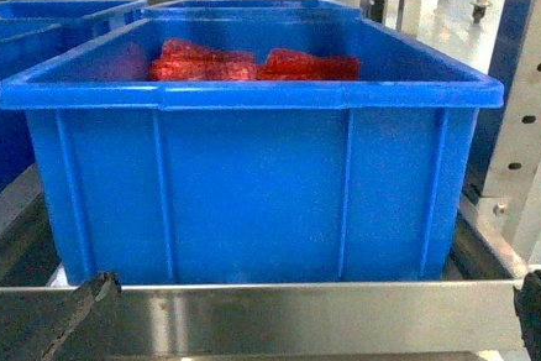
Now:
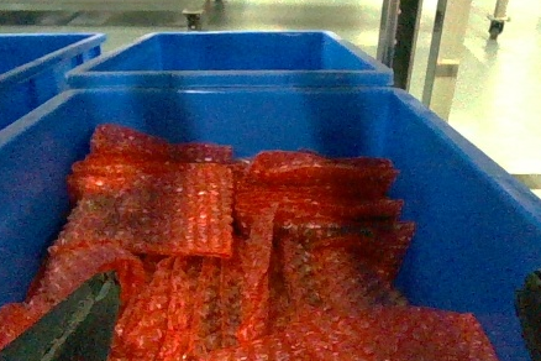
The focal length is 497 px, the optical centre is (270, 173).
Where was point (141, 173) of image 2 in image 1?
[197, 66]
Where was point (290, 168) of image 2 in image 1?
[292, 59]
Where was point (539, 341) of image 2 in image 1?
on the gripper
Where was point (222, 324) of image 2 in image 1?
hidden
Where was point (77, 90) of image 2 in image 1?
[150, 18]
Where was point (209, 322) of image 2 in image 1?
hidden
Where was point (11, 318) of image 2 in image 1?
hidden
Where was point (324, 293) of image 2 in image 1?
hidden
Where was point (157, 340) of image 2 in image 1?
hidden
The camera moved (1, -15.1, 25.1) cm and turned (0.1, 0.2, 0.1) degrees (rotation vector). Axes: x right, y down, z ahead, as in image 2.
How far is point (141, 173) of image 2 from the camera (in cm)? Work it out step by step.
Match in image 1: (197, 66)
Lens distortion: small
Without the rotation = (197, 66) rotated by (-0.1, -0.2, -0.1) degrees = (195, 67)
Shift in y = 67 - 173 = -106 px
Pixels from centre = 67 - 173 = -106 px
Depth = (focal length * move down - pixels from centre * move ahead) / shift = (497 * (-15.1) - (-106) * 25.1) / (-106) = (-7504.7 - (-2660.6)) / (-106) = -4844.1 / (-106) = 45.7 cm
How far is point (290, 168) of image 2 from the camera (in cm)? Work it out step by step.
Match in image 1: (292, 59)
Lens distortion: small
Without the rotation = (292, 59) rotated by (-0.1, -0.2, -0.1) degrees = (290, 60)
Shift in y = 60 - 168 = -108 px
Pixels from centre = 60 - 173 = -113 px
Depth = (focal length * move down - pixels from centre * move ahead) / shift = (497 * (-15.1) - (-113) * 25.1) / (-108) = (-7504.7 - (-2836.3)) / (-108) = -4668.4 / (-108) = 43.2 cm
